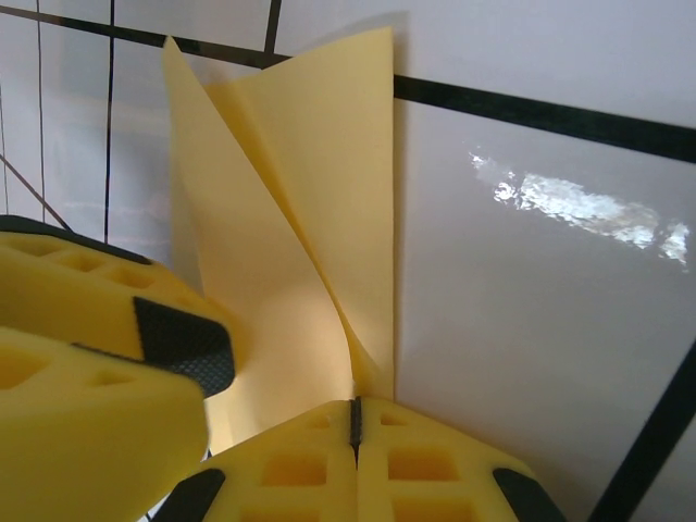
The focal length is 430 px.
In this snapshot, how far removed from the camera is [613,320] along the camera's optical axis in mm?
61

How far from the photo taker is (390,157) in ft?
0.268

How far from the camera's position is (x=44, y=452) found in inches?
2.09

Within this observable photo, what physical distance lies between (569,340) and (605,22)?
0.045 metres

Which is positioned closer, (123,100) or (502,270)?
(502,270)

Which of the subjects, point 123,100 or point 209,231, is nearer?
point 209,231

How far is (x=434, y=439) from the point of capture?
7.1 cm

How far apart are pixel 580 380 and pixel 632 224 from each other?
24mm

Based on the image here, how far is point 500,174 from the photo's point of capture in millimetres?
69

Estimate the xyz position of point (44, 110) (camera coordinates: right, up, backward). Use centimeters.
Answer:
(-16.8, 8.6, -23.5)

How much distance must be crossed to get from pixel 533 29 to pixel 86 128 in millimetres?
198

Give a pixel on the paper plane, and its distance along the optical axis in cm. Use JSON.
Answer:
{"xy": [315, 196], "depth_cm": 9.5}

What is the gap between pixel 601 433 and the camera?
6.3 cm

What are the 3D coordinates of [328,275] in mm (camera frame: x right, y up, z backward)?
(-4, -2, -95)

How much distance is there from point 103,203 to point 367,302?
0.154 meters

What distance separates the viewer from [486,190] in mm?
71

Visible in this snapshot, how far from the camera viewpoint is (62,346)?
0.068 metres

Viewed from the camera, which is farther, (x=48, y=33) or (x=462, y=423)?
(x=48, y=33)
